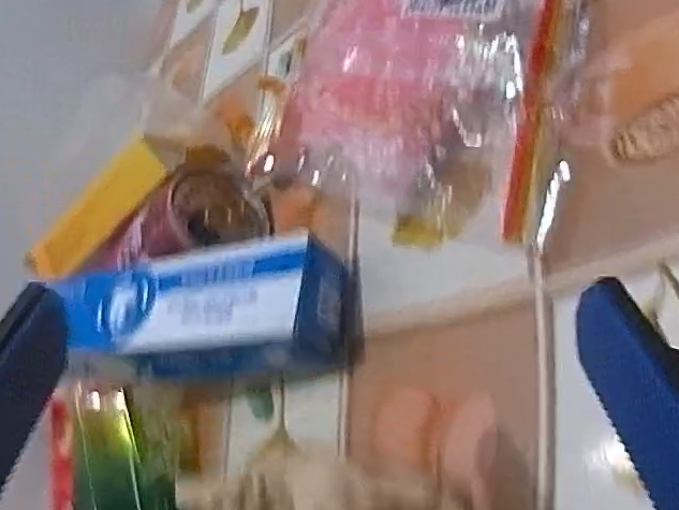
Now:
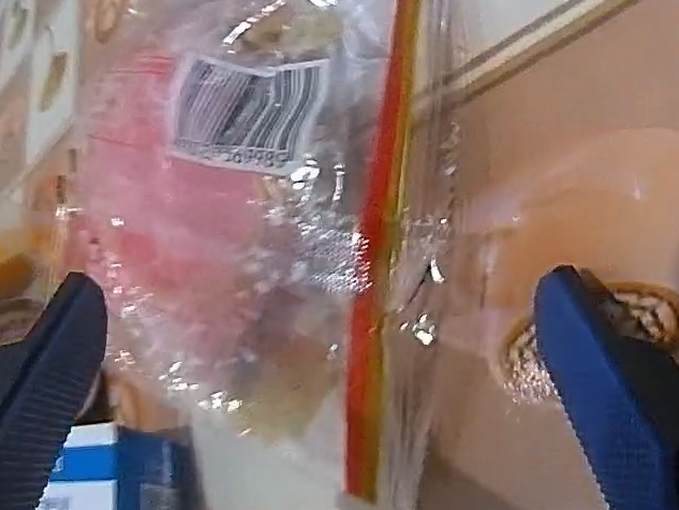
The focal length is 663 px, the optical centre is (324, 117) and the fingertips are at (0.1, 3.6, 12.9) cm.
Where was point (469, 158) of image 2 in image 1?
[594, 33]
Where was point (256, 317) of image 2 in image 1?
[449, 121]
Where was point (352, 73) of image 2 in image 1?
out of view
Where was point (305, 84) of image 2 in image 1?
out of view
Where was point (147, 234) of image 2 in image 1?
[371, 77]
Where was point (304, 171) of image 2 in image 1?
[494, 28]
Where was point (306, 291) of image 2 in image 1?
[486, 104]
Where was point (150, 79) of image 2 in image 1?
out of view
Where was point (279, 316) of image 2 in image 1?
[466, 119]
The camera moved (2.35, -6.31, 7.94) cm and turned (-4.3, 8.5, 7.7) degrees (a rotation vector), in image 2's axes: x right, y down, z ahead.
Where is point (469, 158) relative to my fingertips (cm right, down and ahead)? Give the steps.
Match in image 1: (594, 33)
Lens distortion: large, but it mostly cancels out here
Without the rotation = (594, 33) rotated by (4.3, -8.5, -7.7) degrees = (472, -41)
Disparity in y = -41 − 158 = -199 px
Pixels from centre = -41 − 117 = -158 px
Depth = (focal length × move down − pixels from centre × move ahead) ÷ disparity = (663 × (-6.31) − (-158) × 7.94) ÷ (-199) = (-4183.53 − (-1254.52)) ÷ (-199) = -2929.01 ÷ (-199) = 14.7 cm
Right of the camera = (x − centre x) × depth ÷ focal length = (469 − 324) × 14.7 ÷ 663 = 3.2 cm
Down from the camera = (y − centre y) × depth ÷ focal length = (158 − 117) × 14.7 ÷ 663 = 0.9 cm
Offset = (right, down, depth) − fingertips = (3.2, 0.9, 14.7) − (0.1, 3.6, 12.9) = (3.1, -2.7, 1.8) cm
Between the fingers? no
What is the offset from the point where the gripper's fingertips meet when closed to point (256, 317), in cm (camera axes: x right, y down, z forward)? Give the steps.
Match in image 1: (449, 121)
Lens distortion: small
Without the rotation = (449, 121) rotated by (4.3, -8.5, -7.7) degrees = (346, 62)
Disparity in y = 62 − 317 = -255 px
Pixels from centre = 62 − 117 = -55 px
Depth = (focal length × move down − pixels from centre × move ahead) ÷ disparity = (663 × (-6.31) − (-55) × 7.94) ÷ (-255) = (-4183.53 − (-436.7)) ÷ (-255) = -3746.83 ÷ (-255) = 14.7 cm
Right of the camera ≈ -1.6 cm
Down from the camera ≈ 4.6 cm
Offset = (right, down, depth) − fingertips = (-1.6, 4.6, 14.7) − (0.1, 3.6, 12.9) = (-1.7, 1.0, 1.8) cm
Between the fingers? maybe
